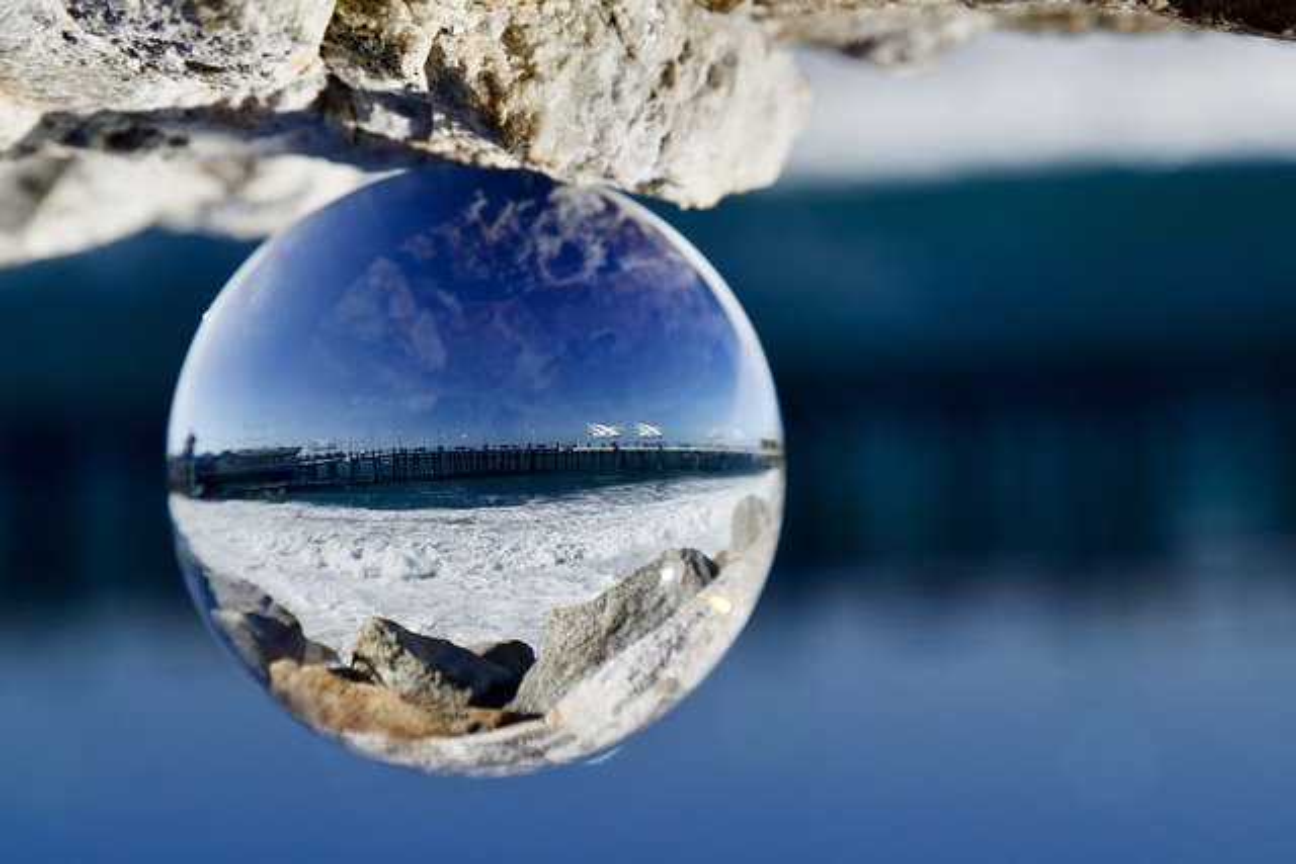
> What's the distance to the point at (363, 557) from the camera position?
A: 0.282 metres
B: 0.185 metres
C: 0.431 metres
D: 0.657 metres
A: 0.282 metres
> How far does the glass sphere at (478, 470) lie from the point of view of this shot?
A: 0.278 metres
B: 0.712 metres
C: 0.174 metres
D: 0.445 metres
A: 0.278 metres
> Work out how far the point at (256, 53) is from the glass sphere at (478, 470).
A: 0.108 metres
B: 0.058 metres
B: 0.058 metres
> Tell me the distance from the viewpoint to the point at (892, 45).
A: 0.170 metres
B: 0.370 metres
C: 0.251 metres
B: 0.370 metres
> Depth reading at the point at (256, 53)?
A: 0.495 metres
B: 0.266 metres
B: 0.266 metres
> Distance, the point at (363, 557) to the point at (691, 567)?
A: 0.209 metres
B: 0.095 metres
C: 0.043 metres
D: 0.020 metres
C: 0.043 metres
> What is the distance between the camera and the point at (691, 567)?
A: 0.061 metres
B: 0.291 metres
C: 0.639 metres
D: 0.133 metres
B: 0.291 metres
